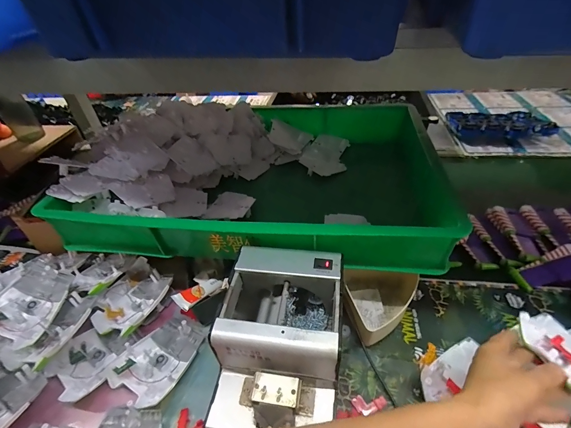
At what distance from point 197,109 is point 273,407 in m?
0.506

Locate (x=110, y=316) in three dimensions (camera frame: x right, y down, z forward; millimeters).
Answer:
(-253, 149, 434)

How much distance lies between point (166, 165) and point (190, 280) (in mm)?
185

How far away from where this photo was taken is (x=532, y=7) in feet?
0.591

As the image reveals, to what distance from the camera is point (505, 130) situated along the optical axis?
742 millimetres

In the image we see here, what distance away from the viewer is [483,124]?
77.5 cm

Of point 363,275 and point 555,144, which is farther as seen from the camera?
point 555,144

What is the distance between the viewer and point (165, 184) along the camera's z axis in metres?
0.451

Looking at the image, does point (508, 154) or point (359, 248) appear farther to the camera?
point (508, 154)

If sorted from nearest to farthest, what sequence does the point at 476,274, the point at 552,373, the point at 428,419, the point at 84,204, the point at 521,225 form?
the point at 428,419 → the point at 552,373 → the point at 84,204 → the point at 476,274 → the point at 521,225

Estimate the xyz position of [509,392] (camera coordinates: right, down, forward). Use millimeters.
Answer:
(175, 140, 235)

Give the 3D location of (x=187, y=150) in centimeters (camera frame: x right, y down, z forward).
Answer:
(-16.8, -10.9, 51.4)

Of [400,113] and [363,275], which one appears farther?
[400,113]

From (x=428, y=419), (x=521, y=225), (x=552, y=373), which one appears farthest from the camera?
(x=521, y=225)

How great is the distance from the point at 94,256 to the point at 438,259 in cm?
56.0

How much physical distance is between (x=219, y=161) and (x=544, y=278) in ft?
1.807

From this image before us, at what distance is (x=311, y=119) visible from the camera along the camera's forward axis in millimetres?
617

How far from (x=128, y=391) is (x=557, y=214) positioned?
2.474 feet

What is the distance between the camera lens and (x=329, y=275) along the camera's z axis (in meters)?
0.330

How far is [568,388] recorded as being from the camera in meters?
0.289

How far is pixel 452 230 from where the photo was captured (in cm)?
33.2

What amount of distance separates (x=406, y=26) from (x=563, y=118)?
894mm

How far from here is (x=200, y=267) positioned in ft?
1.573
